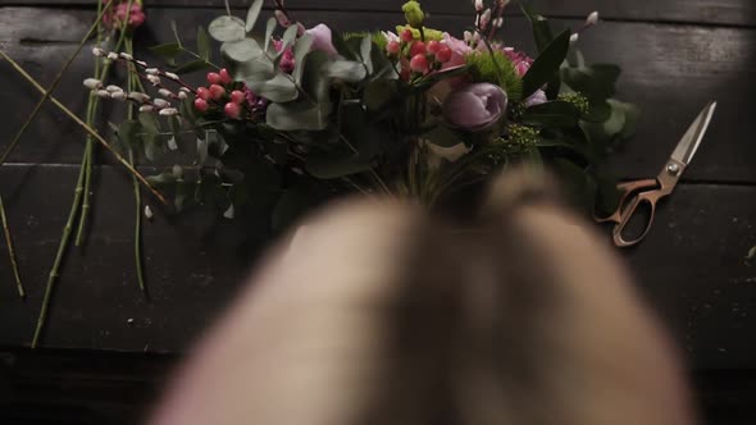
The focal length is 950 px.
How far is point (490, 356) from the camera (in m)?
0.687
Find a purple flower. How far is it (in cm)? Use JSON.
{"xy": [476, 106], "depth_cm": 102.0}
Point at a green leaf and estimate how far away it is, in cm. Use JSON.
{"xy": [546, 64], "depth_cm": 108.9}
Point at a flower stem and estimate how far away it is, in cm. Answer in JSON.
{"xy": [59, 257], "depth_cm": 126.6}
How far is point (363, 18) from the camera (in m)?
1.320
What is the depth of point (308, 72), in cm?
104.7
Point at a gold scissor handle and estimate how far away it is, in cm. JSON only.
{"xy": [631, 208], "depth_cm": 125.8}
